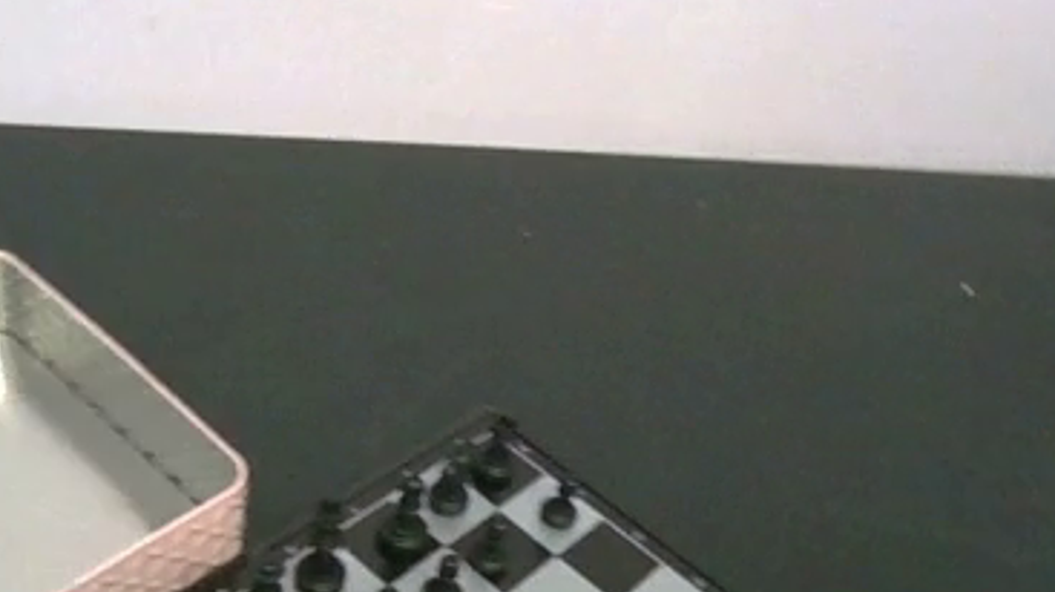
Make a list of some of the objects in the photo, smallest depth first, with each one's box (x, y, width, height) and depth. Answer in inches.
1. black chess piece: [377, 474, 57, 92]; 16.9 in
2. black chess piece: [469, 514, 40, 69]; 17.1 in
3. black chess piece: [428, 443, 43, 74]; 17.8 in
4. black chess piece: [540, 480, 41, 52]; 18.1 in
5. black chess piece: [471, 417, 44, 80]; 18.5 in

